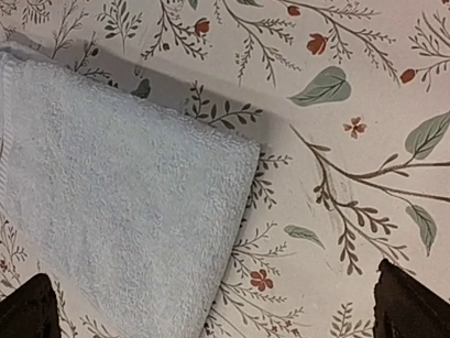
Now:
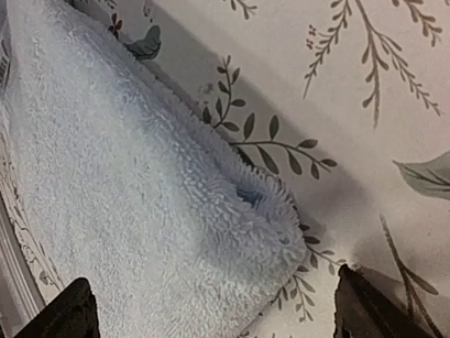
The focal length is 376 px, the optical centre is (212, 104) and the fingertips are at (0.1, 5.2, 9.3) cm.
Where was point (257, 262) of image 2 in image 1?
[238, 153]
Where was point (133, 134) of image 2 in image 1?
[153, 125]
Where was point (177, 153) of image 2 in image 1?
[184, 121]
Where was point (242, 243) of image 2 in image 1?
[228, 147]
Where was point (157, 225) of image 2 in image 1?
[172, 179]
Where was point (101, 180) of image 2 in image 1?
[119, 181]
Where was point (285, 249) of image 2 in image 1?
[250, 143]
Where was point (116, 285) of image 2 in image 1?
[137, 260]
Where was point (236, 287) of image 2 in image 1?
[229, 180]
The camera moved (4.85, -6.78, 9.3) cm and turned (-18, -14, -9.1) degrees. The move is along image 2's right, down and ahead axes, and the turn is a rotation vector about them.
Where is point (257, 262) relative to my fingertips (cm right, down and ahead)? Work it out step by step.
Same point in image 1: (238, 153)
Lens distortion: significant, but it mostly cancels in the depth
With the camera's turn undone = (238, 153) rotated by (18, 14, 9.1) degrees = (336, 45)
Parallax in y = 45 − 262 = -217 px
Pixels from centre = 45 − 104 = -59 px
Depth = (focal length × move down − pixels from centre × move ahead) / parallax = (376 × (-6.78) − (-59) × 9.3) / (-217) = (-2549.28 − (-548.7)) / (-217) = -2000.58 / (-217) = 9.2 cm
Right of the camera ≈ 1.2 cm
Down from the camera ≈ 4.1 cm
From the fingertips = (right, down, depth) − fingertips = (1.2, 4.1, 9.2) − (0.1, 5.2, 9.3) = (1.1, -1.1, -0.1) cm
Between the fingers? maybe
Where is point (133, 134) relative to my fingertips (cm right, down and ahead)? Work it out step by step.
Same point in image 1: (153, 125)
Lens distortion: small
With the camera's turn undone = (153, 125) rotated by (18, 14, 9.1) degrees = (252, 2)
Parallax in y = 2 − 134 = -132 px
Pixels from centre = 2 − 104 = -102 px
Depth = (focal length × move down − pixels from centre × move ahead) / parallax = (376 × (-6.78) − (-102) × 9.3) / (-132) = (-2549.28 − (-948.6)) / (-132) = -1600.68 / (-132) = 12.1 cm
Right of the camera = (x − centre x) × depth / focal length = (133 − 212) × 12.1 / 376 = -2.5 cm
Down from the camera = (y − centre y) × depth / focal length = (134 − 104) × 12.1 / 376 = 1.0 cm
From the fingertips = (right, down, depth) − fingertips = (-2.5, 1.0, 12.1) − (0.1, 5.2, 9.3) = (-2.6, -4.2, 2.8) cm
Between the fingers? no
